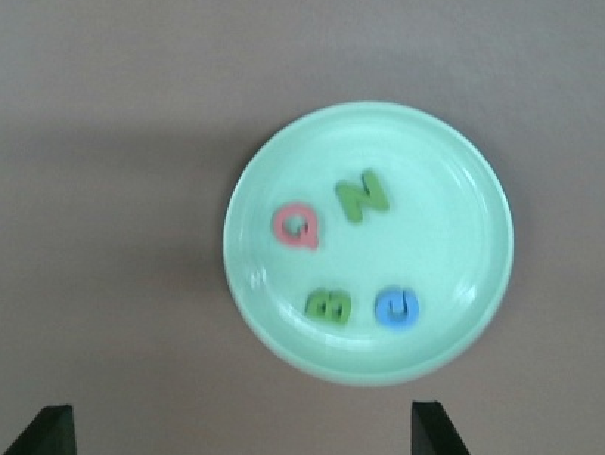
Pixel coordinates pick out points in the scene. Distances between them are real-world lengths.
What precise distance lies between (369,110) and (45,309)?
29.6cm

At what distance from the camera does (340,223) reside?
41.5cm

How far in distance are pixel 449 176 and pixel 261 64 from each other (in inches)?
6.01

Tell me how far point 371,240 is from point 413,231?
0.102 ft

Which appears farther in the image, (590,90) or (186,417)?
(186,417)

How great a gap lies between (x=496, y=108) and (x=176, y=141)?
0.745ft

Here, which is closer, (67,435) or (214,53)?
(67,435)

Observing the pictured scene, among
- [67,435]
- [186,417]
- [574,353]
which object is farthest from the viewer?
[186,417]

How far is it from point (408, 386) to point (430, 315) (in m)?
0.063

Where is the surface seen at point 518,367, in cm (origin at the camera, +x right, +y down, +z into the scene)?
(16.1, 10.4, 43.5)

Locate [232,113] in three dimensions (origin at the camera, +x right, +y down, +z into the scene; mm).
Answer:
(-50, -82, 406)

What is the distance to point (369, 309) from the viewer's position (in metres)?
0.428

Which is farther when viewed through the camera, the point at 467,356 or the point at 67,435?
the point at 467,356

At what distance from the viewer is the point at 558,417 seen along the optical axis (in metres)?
0.442

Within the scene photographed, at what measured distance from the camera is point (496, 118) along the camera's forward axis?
39.6 centimetres

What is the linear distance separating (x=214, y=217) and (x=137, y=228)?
0.060 meters

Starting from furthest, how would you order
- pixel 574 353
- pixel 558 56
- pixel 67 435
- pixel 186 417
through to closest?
1. pixel 186 417
2. pixel 574 353
3. pixel 558 56
4. pixel 67 435

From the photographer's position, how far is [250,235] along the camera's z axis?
413mm

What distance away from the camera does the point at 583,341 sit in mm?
428

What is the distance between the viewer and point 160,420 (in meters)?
0.463

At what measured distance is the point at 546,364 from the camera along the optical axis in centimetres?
43.3

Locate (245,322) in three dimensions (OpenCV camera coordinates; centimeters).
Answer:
(-4.4, 7.3, 44.0)

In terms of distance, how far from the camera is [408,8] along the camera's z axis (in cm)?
38.3
